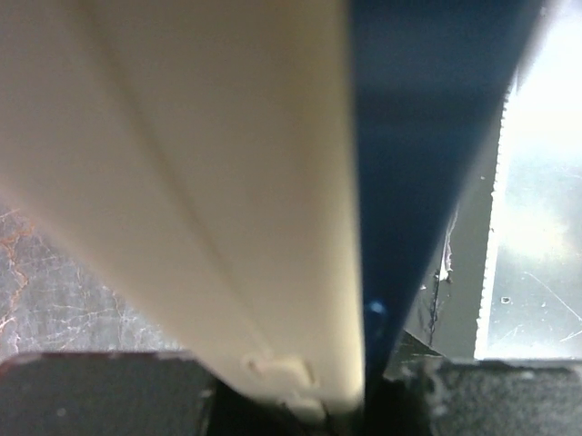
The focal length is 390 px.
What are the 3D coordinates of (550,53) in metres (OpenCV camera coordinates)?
(0.314, -0.200, 0.441)

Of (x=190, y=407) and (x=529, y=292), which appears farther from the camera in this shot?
(x=529, y=292)

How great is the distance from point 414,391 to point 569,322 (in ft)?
1.684

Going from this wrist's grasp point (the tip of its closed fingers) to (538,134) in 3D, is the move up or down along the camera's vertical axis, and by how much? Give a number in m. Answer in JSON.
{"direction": "up", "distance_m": 0.117}

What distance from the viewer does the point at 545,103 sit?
435mm

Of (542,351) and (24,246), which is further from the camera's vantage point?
(542,351)

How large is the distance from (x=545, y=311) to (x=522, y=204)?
125 mm

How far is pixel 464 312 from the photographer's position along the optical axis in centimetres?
40.2

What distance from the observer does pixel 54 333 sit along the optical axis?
34.5 centimetres

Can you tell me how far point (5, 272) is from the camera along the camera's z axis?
1.124 ft

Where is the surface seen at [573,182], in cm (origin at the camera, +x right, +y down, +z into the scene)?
(33.8, -4.3, 43.5)

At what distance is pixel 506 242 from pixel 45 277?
45.0 centimetres

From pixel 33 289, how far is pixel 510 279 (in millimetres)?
461

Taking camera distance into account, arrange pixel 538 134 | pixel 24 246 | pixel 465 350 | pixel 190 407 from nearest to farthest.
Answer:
pixel 190 407, pixel 24 246, pixel 465 350, pixel 538 134

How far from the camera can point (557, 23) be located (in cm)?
44.6

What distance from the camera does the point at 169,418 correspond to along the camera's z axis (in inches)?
1.25

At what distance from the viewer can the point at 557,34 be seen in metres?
0.445

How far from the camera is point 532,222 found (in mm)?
422

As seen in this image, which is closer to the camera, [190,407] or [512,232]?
[190,407]

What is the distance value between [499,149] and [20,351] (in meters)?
0.497

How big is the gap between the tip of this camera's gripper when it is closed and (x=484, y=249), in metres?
0.328

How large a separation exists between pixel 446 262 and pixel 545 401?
401 mm

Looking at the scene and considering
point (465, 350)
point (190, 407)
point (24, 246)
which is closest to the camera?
point (190, 407)

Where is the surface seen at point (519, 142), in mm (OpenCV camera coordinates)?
(263, -88, 426)

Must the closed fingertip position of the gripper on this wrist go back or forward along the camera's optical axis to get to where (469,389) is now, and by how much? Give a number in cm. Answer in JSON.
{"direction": "back", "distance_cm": 11.8}

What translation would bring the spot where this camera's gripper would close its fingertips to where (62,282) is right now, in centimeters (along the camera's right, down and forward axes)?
(-20.4, 3.6, 20.0)

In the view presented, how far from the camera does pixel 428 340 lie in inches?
15.49
